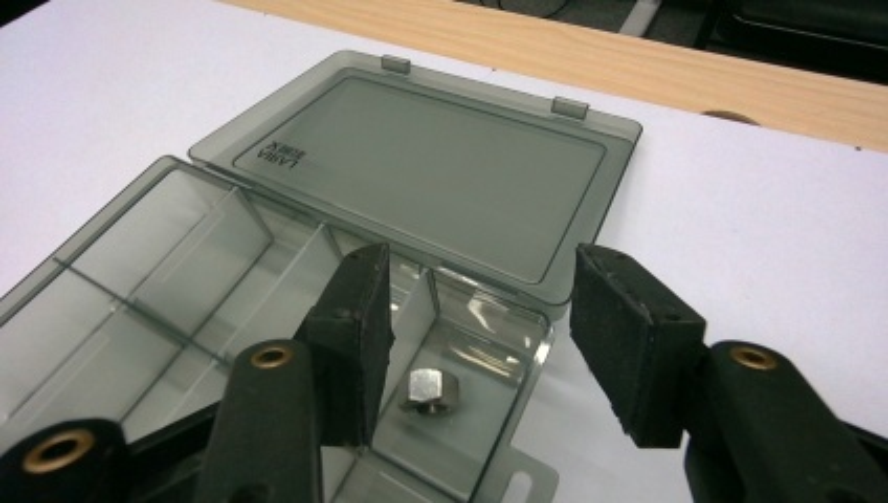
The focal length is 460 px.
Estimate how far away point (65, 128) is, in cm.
30.1
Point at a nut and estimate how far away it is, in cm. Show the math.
Pixel: (430, 386)
Endpoints: (429, 369), (429, 413)
Apparent size = 413 - 369 = 44 px
Real size ≈ 1.7 cm
Depth = focal length * real size / apparent size = 460 * 1.7 / 44 = 17.8 cm
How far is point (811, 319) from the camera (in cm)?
18.8
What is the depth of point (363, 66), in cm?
29.6
